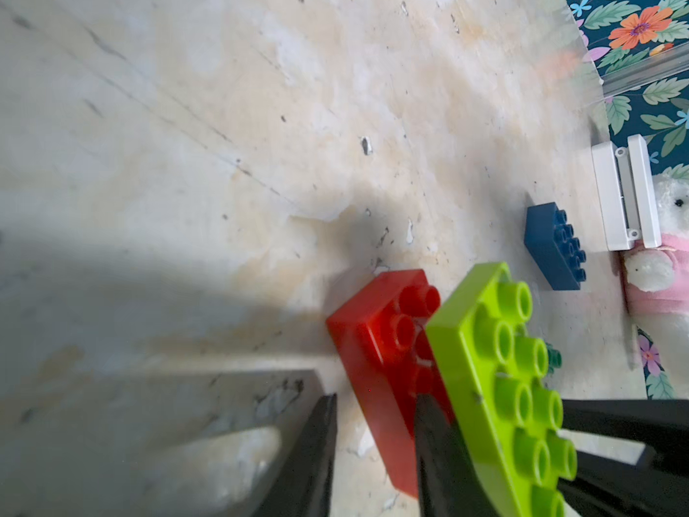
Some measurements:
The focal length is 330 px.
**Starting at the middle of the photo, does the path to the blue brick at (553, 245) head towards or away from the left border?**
Away from

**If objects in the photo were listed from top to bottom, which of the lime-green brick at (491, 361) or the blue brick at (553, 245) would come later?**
The lime-green brick

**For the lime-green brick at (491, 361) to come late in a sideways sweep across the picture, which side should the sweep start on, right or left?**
Left

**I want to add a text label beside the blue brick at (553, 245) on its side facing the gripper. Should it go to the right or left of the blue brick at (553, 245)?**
Left

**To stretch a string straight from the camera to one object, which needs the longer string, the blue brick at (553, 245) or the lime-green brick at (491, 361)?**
The blue brick

